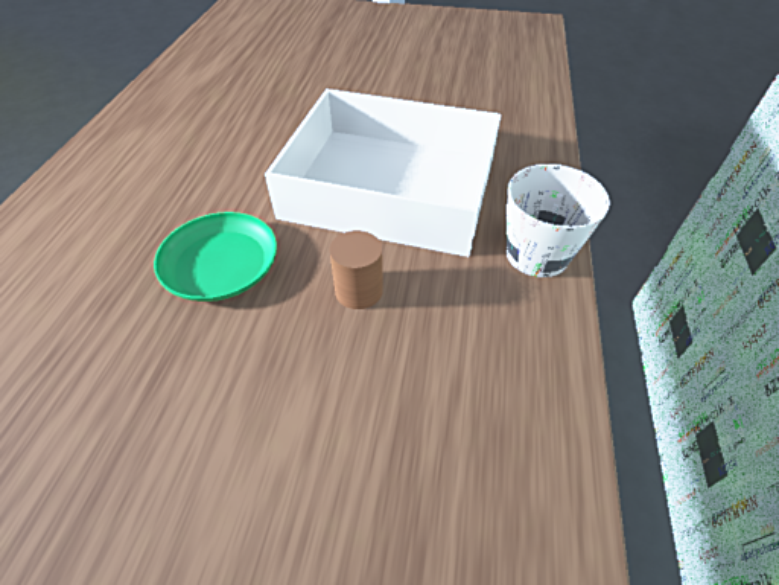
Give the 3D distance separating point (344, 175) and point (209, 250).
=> 143mm
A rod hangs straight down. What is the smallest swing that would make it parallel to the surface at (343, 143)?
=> 90 deg
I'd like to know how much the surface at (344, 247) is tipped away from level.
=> 0 deg
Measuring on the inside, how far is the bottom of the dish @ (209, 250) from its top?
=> 12mm
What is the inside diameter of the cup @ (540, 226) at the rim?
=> 68mm
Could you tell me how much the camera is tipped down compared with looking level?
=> 51 deg
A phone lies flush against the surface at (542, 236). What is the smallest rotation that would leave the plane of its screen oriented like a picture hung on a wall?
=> 9 deg
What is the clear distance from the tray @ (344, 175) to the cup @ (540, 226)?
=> 20mm
